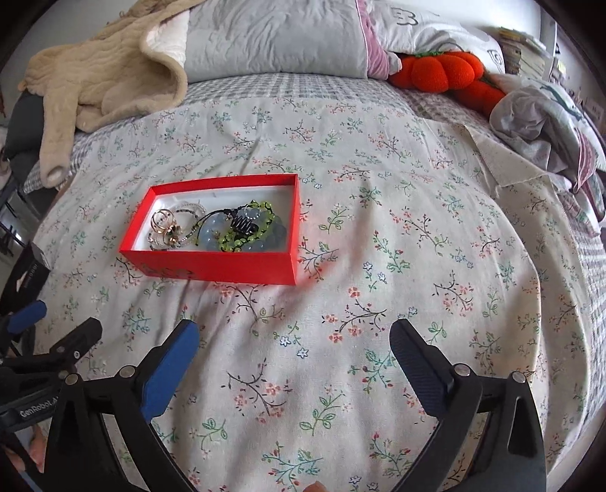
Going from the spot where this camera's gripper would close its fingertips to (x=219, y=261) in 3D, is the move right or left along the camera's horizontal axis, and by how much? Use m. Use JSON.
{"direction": "left", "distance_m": 0.066}

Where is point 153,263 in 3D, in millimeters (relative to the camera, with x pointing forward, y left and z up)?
(204, 144, -8)

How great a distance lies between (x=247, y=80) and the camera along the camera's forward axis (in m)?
0.516

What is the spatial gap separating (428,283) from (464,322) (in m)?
0.059

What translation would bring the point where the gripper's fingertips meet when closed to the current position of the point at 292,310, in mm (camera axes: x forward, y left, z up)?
(75, 5, -13)

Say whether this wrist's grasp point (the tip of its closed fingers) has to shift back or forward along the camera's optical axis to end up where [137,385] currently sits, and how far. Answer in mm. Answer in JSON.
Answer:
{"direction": "back", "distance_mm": 75}

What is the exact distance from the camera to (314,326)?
19.5cm

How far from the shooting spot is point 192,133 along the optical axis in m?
0.400

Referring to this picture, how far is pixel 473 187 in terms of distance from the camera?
0.992 ft

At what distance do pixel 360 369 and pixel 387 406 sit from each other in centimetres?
4.3

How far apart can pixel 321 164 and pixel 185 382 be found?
1.044ft

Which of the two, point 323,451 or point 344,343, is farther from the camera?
point 344,343

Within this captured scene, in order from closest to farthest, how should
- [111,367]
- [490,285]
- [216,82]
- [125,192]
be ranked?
[111,367] → [490,285] → [125,192] → [216,82]

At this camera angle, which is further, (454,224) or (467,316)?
(454,224)

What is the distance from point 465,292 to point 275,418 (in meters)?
0.224

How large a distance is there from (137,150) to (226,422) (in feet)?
1.867

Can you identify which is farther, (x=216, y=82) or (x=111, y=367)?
(x=216, y=82)

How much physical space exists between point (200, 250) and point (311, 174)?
0.178m

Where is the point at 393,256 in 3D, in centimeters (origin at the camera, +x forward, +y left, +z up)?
(23.3, -10.3, -0.1)

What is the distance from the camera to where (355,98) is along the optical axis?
40.1 cm

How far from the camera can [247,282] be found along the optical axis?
222mm

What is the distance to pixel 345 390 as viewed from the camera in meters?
0.165

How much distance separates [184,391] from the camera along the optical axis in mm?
163

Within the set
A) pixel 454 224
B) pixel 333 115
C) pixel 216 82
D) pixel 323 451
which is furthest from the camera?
pixel 216 82

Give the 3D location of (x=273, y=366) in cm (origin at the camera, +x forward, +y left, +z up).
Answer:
(17.7, 1.9, -9.3)

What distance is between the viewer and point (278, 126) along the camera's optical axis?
1.267ft

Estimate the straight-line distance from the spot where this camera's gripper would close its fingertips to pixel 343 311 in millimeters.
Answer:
85
